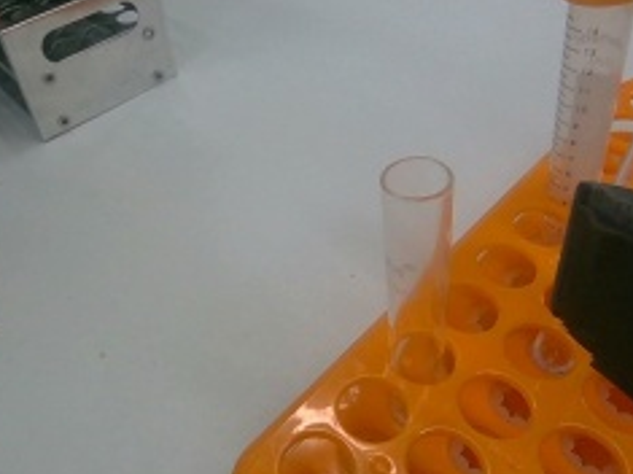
Question: Tell me how far it is between the point at (36,332) and the uncapped tube at (416,251).
1: 266 mm 2: 385 mm 3: 184 mm
Answer: 3: 184 mm

Question: Does the point at (321,432) fall at a range of less than 70 mm from the camera?
1: No 2: Yes
Answer: 1: No

Question: Is it more than 100 mm from the camera to the uncapped tube at (416,251)?
1: No 2: Yes
Answer: 2: Yes

Question: Work out whether the point at (33,200) or the point at (6,329) is the more distant one.
1: the point at (6,329) 2: the point at (33,200)
Answer: 2: the point at (33,200)

Question: Give the depth of the point at (397,461) relative to the camera.
1: 99 mm 2: 154 mm
Answer: 2: 154 mm

Question: Depth check: is the point at (410,286) in front of the point at (36,332) from the camera's point of view?
1: Yes 2: No
Answer: 1: Yes

Question: What is the depth value of the point at (628,25)?
1: 172 mm 2: 79 mm
Answer: 1: 172 mm

